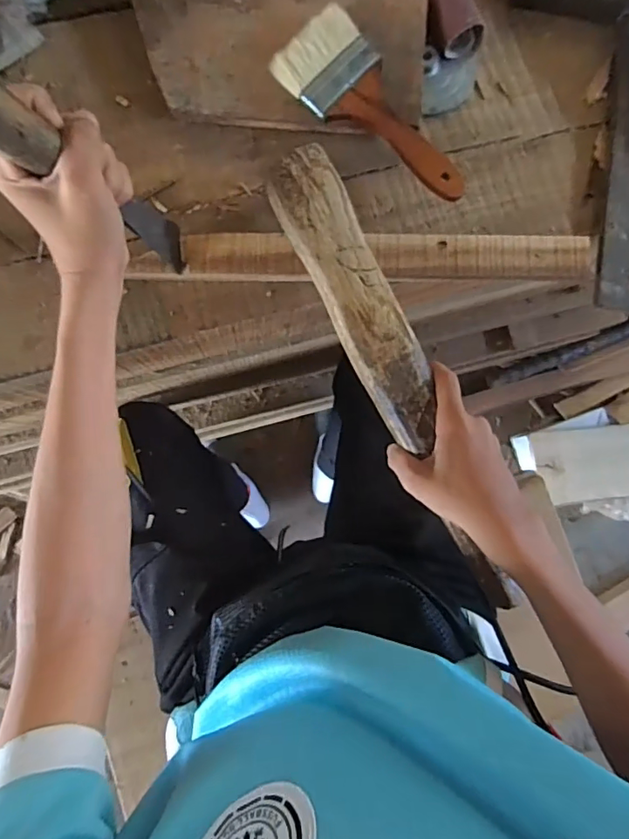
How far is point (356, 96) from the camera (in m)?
0.405
